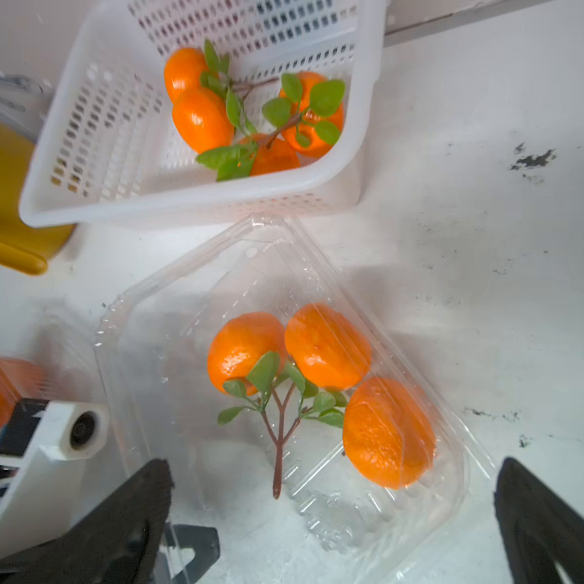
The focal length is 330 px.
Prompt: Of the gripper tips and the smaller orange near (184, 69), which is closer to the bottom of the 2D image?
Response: the gripper tips

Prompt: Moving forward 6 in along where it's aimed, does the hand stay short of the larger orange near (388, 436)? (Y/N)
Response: N

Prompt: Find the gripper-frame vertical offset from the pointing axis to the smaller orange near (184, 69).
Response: 5.0 in up

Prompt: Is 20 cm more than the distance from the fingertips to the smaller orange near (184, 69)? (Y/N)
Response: N

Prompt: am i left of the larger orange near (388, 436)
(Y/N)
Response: Y

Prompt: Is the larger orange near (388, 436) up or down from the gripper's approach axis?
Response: down

